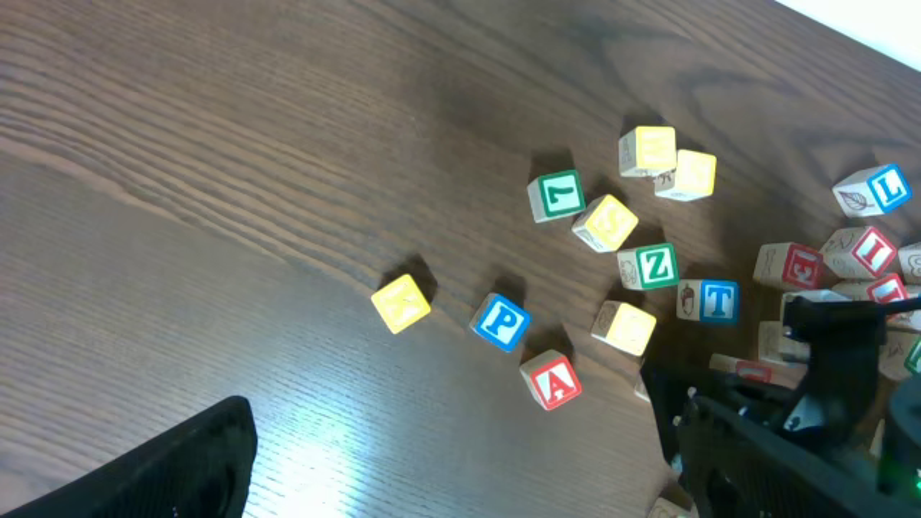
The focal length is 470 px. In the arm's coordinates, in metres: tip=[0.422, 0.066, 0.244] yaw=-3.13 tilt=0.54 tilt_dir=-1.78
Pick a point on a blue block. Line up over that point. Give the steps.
Blue block: at (504, 323)
Going straight down, the gripper lands at: (417, 327)
Gap right in the picture ≈ 0.059 m
Gap up in the picture ≈ 0.006 m
Picture right, in the arm's axes = (cos(yaw), sin(yaw)) = (cos(-3.13), sin(-3.13)) = (-1.000, -0.012)
Picture up, in the arm's axes = (-sin(yaw), cos(yaw)) = (0.012, -1.000)
Move = gap right * picture right + gap up * picture up = 0.059 * (-1.000, -0.012) + 0.006 * (0.012, -1.000) = (-0.059, -0.007) m
New position = tip + move = (0.422, 0.066) + (-0.059, -0.007) = (0.363, 0.059) m
Distance to move = sqrt((-0.059)^2 + (-0.007)^2) = 0.059 m
Lined up before moving (within 0.02 m)? 0.059 >= 0.02, so no
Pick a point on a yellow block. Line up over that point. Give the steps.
Yellow block: at (400, 302)
Going straight down, the gripper lands at: (417, 327)
Gap right in the picture ≈ -0.012 m
Gap up in the picture ≈ 0.019 m
Picture right, in the arm's axes = (cos(yaw), sin(yaw)) = (cos(-3.13), sin(-3.13)) = (-1.000, -0.012)
Picture up, in the arm's axes = (-sin(yaw), cos(yaw)) = (0.012, -1.000)
Move = gap right * picture right + gap up * picture up = -0.012 * (-1.000, -0.012) + 0.019 * (0.012, -1.000) = (0.012, -0.019) m
New position = tip + move = (0.422, 0.066) + (0.012, -0.019) = (0.434, 0.047) m
Distance to move = sqrt(0.012^2 + (-0.019)^2) = 0.022 m
Lined up before moving (within 0.02 m)? 0.022 >= 0.02, so no
